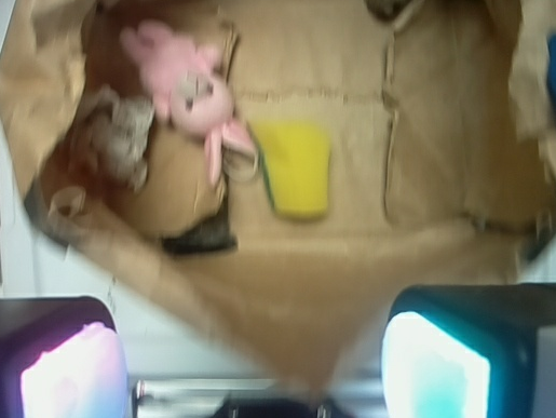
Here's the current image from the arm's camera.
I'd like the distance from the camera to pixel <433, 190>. About 23.6 centimetres.
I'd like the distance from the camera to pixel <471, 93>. About 23.7 centimetres.
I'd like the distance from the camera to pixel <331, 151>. About 23.6 centimetres.
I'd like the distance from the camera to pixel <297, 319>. About 16.2 centimetres.
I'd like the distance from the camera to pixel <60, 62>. About 13.7 centimetres.
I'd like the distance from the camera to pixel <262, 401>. About 24.1 centimetres.
